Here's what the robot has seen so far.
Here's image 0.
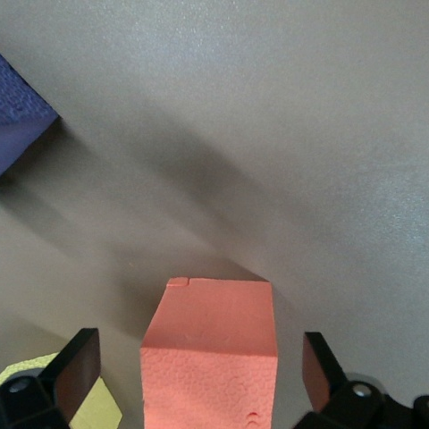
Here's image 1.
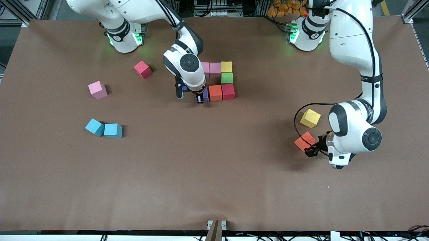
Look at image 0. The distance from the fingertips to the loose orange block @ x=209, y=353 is 18 mm.
